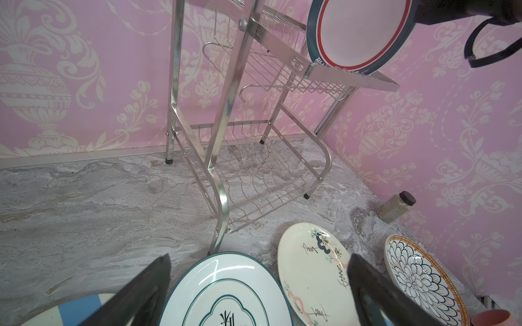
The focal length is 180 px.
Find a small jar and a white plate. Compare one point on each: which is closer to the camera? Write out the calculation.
Small jar: at (397, 205), depth ≈ 55.8 cm
White plate: at (227, 291), depth ≈ 30.1 cm
Comparison: 30.1 < 55.8
Closer to the camera: white plate
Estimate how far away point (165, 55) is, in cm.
35.2
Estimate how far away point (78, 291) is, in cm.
24.2
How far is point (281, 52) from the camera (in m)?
0.15
